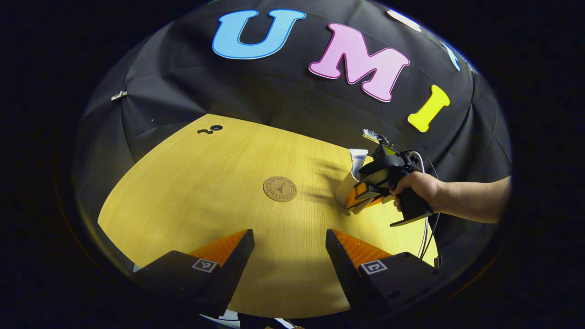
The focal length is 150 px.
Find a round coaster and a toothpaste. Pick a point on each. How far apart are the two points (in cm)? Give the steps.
Round coaster: at (279, 186), depth ≈ 37.6 cm
Toothpaste: at (358, 153), depth ≈ 32.9 cm
Offset in the image plane ≈ 21.6 cm
Depth offset = 37.6 − 32.9 = 4.7 cm
Distance = √(offset in the image plane² + depth offset²) = √(21.6² + 4.7²) = 22.1 cm
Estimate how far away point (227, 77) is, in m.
0.44
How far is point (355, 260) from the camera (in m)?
0.08
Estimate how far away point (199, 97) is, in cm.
49.5
